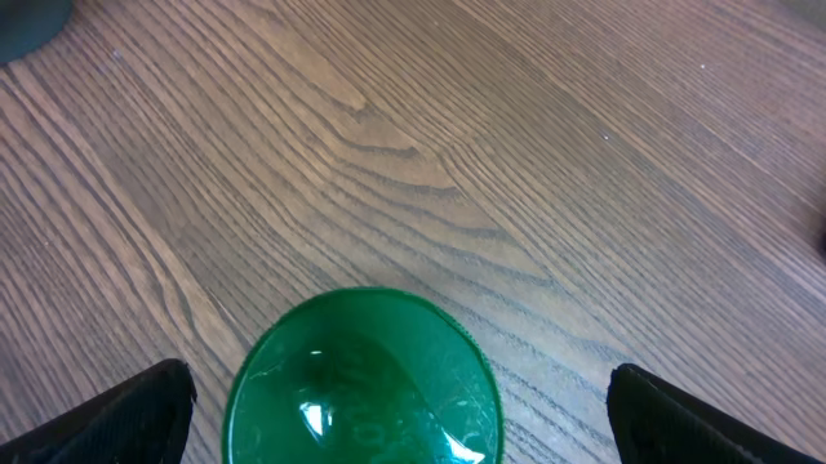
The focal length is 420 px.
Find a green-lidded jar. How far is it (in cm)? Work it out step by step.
Position in the image: (365, 384)
Endpoints: (236, 376), (493, 376)
Size in the image = 493 - 236 = 257 px
Real size ~ 6.1 cm
Distance = focal length * real size / size in the image = 420 * 6.1 / 257 = 10.0 cm
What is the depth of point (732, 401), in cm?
18.4
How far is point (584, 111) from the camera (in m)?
0.233
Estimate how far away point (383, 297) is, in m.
0.107
